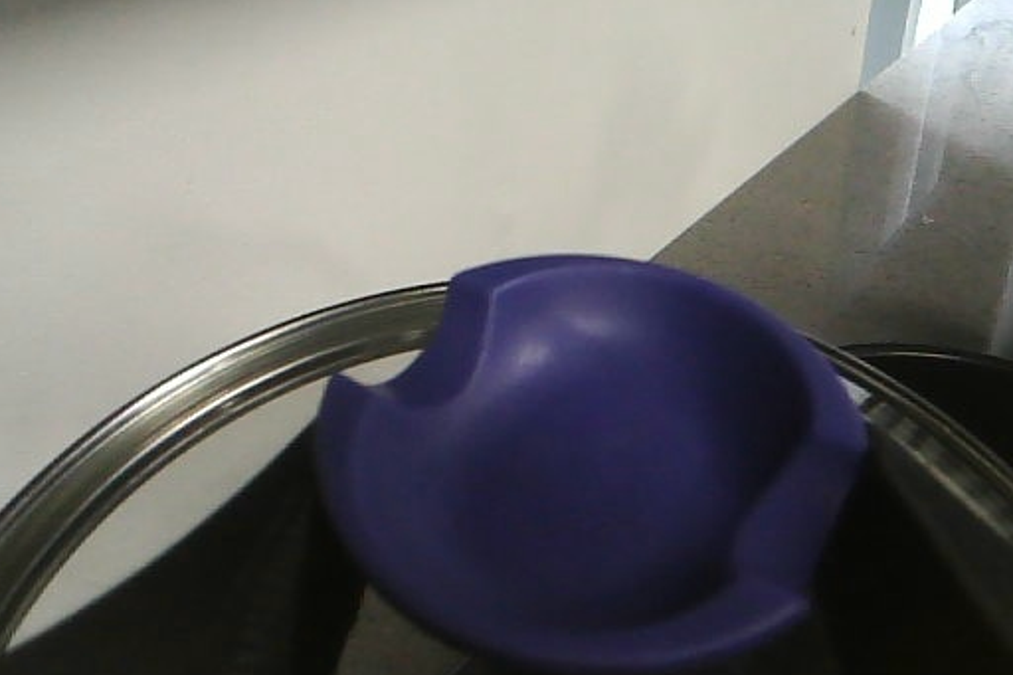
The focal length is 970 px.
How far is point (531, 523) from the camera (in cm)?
10.4
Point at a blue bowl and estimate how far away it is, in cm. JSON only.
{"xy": [598, 483], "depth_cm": 11.0}
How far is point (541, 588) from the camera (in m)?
0.098
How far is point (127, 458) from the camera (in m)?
0.167
